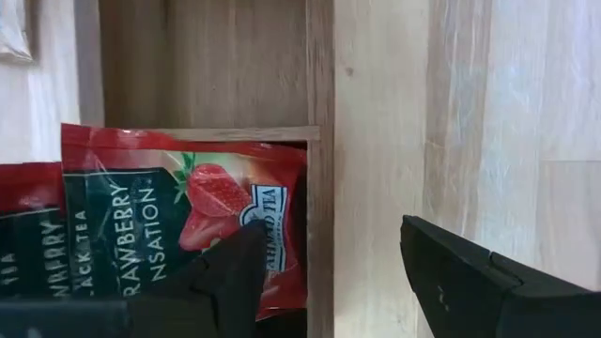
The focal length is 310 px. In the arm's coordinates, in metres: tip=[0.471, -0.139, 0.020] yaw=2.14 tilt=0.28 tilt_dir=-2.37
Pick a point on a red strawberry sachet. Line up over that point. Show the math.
Red strawberry sachet: at (165, 192)
Where the gripper would land: (329, 211)
Error right in the image ≈ -0.050 m
Error up in the image ≈ 0.015 m
Image right, in the arm's axes = (cos(yaw), sin(yaw)) = (cos(2.14), sin(2.14)) = (-0.539, 0.842)
Image up, in the arm's axes = (-sin(yaw), cos(yaw)) = (-0.842, -0.539)
Move = error right × image right + error up × image up = -0.050 × (-0.539, 0.842) + 0.015 × (-0.842, -0.539) = (0.014, -0.050) m
Target = tip + move = (0.471, -0.139) + (0.014, -0.050) = (0.485, -0.189) m
Distance to move = √(0.014² + (-0.050)²) = 0.052 m
Lined up already (within 0.02 m)? 0.052 ≥ 0.02, so no
